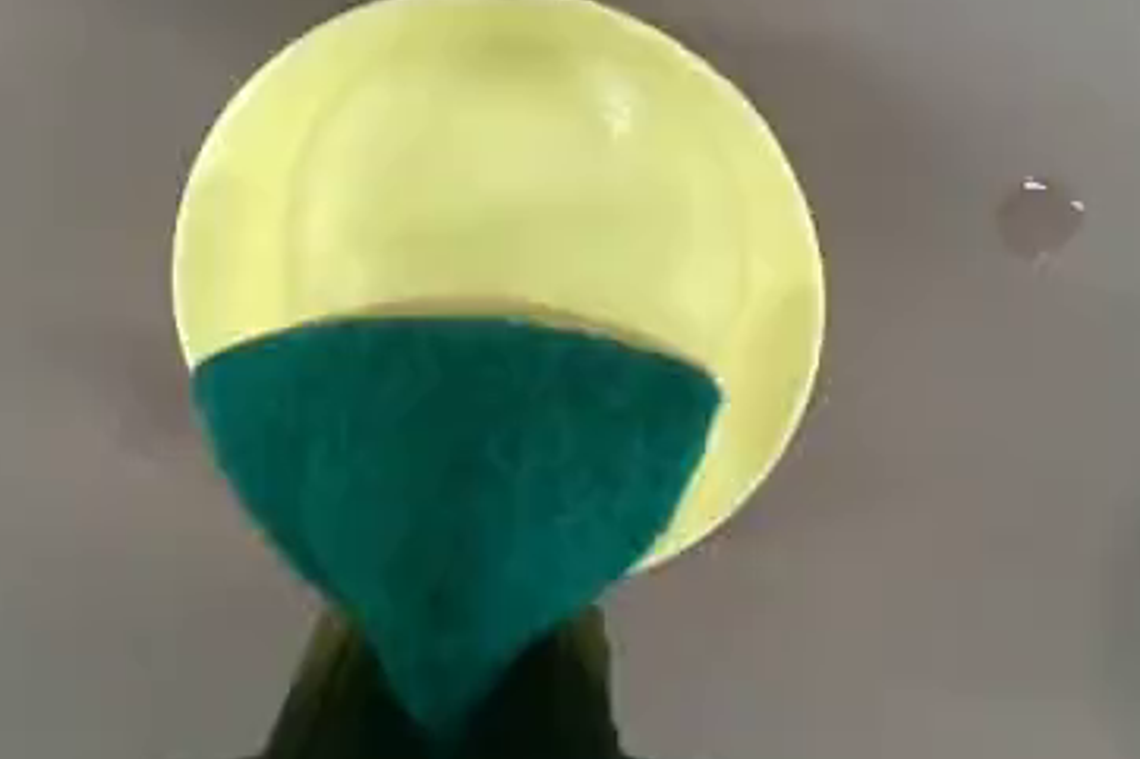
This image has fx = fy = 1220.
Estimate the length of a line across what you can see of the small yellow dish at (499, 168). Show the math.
Real size ~ 11.4 cm
Edges: (223, 111), (813, 364)
Size in pixels = sqrt((813 - 223)**2 + (364 - 111)**2) = 642 px
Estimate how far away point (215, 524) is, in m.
0.297
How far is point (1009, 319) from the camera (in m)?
0.262
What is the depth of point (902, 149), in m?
0.251
